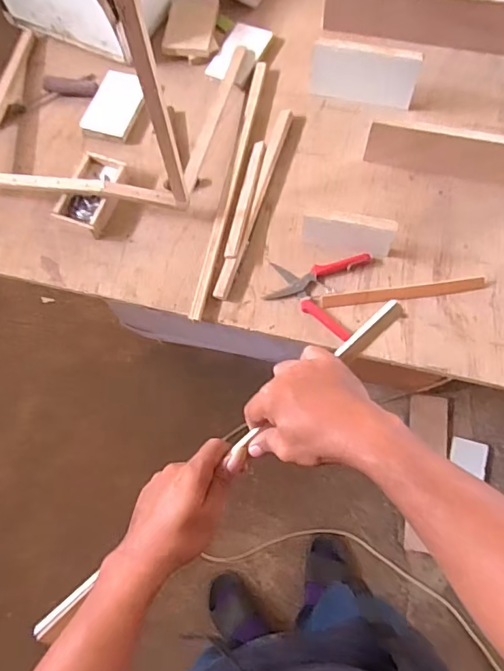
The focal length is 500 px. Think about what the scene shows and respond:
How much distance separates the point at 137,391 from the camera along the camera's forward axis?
1.502m

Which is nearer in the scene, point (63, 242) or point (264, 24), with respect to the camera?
point (63, 242)

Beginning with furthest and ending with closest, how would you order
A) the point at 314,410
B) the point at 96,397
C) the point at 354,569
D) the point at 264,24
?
the point at 96,397, the point at 354,569, the point at 264,24, the point at 314,410

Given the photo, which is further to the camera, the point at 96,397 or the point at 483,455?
the point at 96,397

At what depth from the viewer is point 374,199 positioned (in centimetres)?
85.2

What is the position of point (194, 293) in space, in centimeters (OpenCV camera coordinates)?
(-9.3, -6.9, 80.5)

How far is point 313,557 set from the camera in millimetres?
1328

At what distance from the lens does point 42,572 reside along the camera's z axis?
1.352 metres

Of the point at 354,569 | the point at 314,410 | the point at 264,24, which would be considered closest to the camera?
the point at 314,410

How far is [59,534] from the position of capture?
1394mm

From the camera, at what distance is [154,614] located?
1.320 m

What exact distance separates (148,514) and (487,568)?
0.278 meters

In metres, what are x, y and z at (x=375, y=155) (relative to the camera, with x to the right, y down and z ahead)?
(0.210, -0.308, 0.844)

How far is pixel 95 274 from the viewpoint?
0.829 m

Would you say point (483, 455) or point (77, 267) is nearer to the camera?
point (77, 267)

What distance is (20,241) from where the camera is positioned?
84.4cm

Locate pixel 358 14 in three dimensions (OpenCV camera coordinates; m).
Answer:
(0.205, -0.616, 0.941)

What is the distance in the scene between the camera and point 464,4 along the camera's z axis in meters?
0.904

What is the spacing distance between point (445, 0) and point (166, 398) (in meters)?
1.172

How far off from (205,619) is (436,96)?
4.405 feet

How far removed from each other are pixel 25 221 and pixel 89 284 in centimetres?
17.5

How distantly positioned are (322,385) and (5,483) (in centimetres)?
129.6

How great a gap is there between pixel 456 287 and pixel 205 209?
43.5 cm
